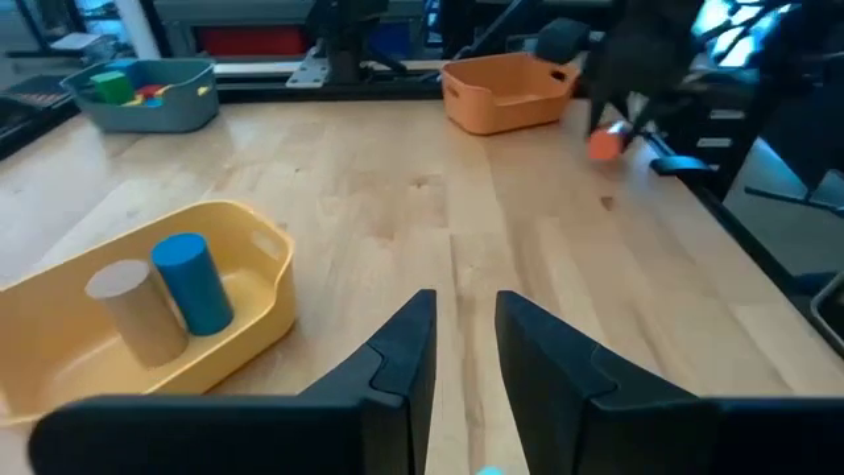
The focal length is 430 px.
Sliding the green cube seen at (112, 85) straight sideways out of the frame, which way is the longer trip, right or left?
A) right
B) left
A)
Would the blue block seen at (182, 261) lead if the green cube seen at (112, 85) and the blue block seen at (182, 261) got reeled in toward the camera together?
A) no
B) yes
B)
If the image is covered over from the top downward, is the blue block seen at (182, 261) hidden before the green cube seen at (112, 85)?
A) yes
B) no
B)
